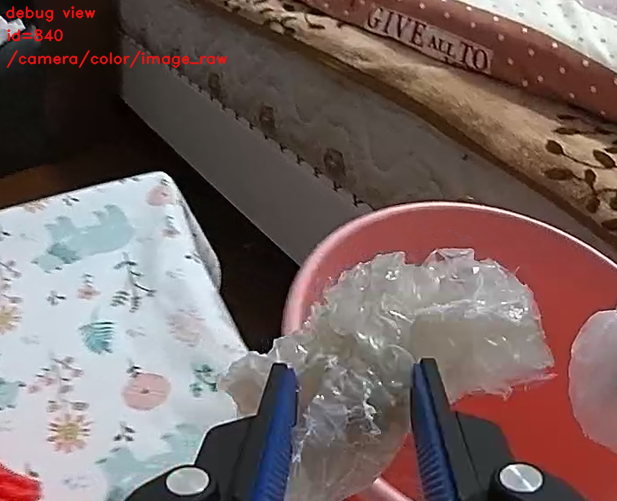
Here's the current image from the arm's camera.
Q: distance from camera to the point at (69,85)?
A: 1134 millimetres.
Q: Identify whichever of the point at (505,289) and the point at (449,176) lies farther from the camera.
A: The point at (449,176).
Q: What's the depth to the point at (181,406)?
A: 245 millimetres.
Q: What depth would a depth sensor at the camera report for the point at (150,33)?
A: 1049 millimetres.
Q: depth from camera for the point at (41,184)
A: 1167 millimetres.
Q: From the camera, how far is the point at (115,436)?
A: 229 millimetres.
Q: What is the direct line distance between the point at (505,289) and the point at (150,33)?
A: 1089 millimetres.
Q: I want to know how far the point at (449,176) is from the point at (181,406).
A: 441 millimetres.
